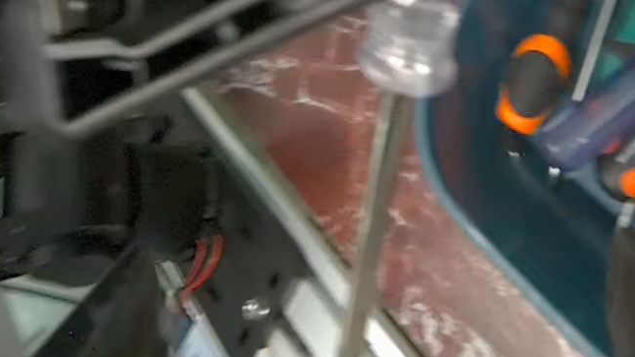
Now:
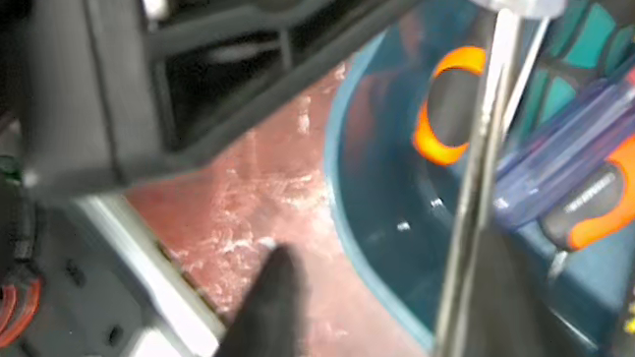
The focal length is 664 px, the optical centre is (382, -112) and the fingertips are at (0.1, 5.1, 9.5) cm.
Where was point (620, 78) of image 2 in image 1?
out of view
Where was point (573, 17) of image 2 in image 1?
[626, 3]
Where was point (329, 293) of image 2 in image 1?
[437, 252]
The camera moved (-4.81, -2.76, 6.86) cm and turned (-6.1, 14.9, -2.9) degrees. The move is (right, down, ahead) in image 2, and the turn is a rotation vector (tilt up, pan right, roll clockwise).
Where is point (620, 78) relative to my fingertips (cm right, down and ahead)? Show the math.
Same point in image 1: out of view, so can't triangulate
Depth by eye ≈ 24.0 cm
Right of the camera ≈ 8.6 cm
Down from the camera ≈ 6.4 cm
From the fingertips = (right, down, depth) − fingertips = (8.6, 6.4, 24.0) − (0.1, 5.1, 9.5) = (8.5, 1.3, 14.5) cm
Would the fingertips close on that exact spot? no
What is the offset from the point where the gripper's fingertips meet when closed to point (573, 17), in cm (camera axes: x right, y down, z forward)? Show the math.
Same point in image 1: (626, 3)
Lens distortion: small
Without the rotation = (626, 3) rotated by (6.1, -14.9, 2.9) degrees = (438, -66)
Shift in x = 438 − 573 = -135 px
Pixels from centre = 438 − 382 = 56 px
Depth = (focal length × move right − pixels from centre × move ahead) ÷ shift = (664 × (-4.81) − 56 × 6.86) ÷ (-135) = (-3193.84 − 384.16) ÷ (-135) = -3578 ÷ (-135) = 26.5 cm
Right of the camera ≈ 7.6 cm
Down from the camera ≈ 4.8 cm
From the fingertips = (right, down, depth) − fingertips = (7.6, 4.8, 26.5) − (0.1, 5.1, 9.5) = (7.5, -0.3, 17.0) cm
Would the fingertips close on that exact spot? no
